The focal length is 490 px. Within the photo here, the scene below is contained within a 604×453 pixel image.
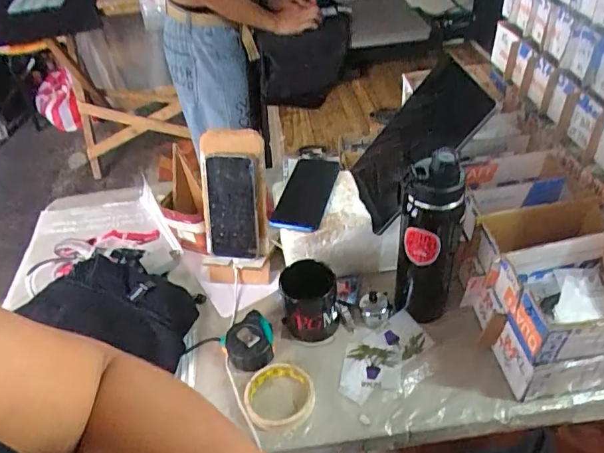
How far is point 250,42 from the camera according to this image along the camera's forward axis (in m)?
1.423

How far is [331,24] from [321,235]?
0.894 meters

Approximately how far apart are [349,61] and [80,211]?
0.970 metres

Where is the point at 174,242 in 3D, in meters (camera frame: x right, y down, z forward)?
(-0.237, 0.030, 0.911)

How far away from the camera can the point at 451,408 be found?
25.51 inches

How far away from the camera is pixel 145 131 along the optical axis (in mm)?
2752

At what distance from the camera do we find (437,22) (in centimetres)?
144.1

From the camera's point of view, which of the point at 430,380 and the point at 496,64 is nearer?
the point at 430,380

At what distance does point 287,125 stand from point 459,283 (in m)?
0.760

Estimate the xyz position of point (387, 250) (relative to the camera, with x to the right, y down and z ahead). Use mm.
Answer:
(140, 40, 803)

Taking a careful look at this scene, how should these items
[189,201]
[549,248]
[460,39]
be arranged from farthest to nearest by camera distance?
[460,39] → [189,201] → [549,248]

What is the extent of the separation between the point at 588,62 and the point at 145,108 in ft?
8.057

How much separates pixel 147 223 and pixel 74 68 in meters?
1.718

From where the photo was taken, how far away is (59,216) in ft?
3.412

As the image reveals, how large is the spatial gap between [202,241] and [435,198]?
0.457m

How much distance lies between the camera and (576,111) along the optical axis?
0.765 m

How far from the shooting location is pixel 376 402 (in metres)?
0.659

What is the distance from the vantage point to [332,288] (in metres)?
0.701

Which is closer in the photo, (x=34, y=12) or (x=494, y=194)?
(x=494, y=194)

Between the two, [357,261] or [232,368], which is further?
[357,261]

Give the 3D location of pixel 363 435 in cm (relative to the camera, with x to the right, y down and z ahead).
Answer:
(8.0, 27.2, 63.6)

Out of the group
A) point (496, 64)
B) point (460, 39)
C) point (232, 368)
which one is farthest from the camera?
point (460, 39)

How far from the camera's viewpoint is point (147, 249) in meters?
0.931
